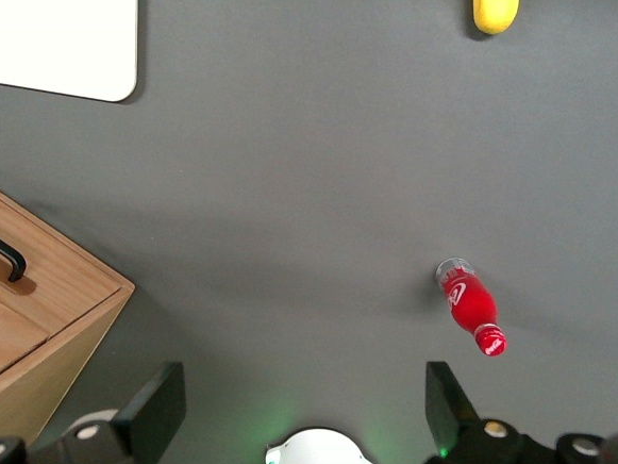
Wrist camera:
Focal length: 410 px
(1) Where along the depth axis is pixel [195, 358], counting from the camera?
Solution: Approx. 654 mm
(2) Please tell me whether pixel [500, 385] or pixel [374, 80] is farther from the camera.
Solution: Pixel [500, 385]
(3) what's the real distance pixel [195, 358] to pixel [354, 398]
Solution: Approx. 261 mm
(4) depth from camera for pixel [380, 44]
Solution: Approx. 496 mm
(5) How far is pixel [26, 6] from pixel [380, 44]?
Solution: Approx. 444 mm
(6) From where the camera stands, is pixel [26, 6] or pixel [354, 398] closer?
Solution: Pixel [26, 6]
